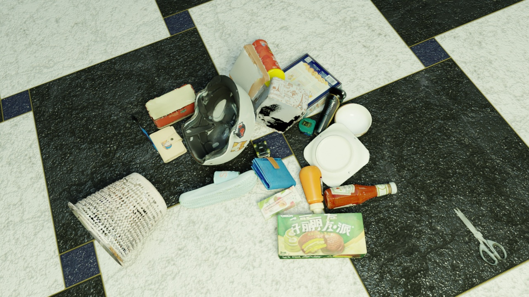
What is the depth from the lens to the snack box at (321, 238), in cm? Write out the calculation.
Edge pixels: (278, 237), (364, 235)
Actual span across the view ~ 24.1 cm
Span in the image = sqrt((364 - 278)**2 + (237 - 235)**2) = 86 px
Focal length ~ 380 px
Distance = focal length * actual span / span in the image = 380 * 24.1 / 86 = 106.5 cm
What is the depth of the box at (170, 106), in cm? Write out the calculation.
Edge pixels: (149, 116), (195, 95)
Actual span across the view ~ 16.9 cm
Span in the image = sqrt((195 - 149)**2 + (116 - 95)**2) = 51 px
Distance = focal length * actual span / span in the image = 380 * 16.9 / 51 = 125.9 cm
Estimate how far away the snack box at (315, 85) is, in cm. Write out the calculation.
Edge pixels: (289, 64), (321, 110)
Actual span across the view ~ 18.8 cm
Span in the image = sqrt((321 - 289)**2 + (110 - 64)**2) = 56 px
Distance = focal length * actual span / span in the image = 380 * 18.8 / 56 = 127.6 cm
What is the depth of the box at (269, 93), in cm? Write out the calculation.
Edge pixels: (234, 63), (299, 119)
Actual span across the view ~ 26.5 cm
Span in the image = sqrt((299 - 234)**2 + (119 - 63)**2) = 86 px
Distance = focal length * actual span / span in the image = 380 * 26.5 / 86 = 117.1 cm
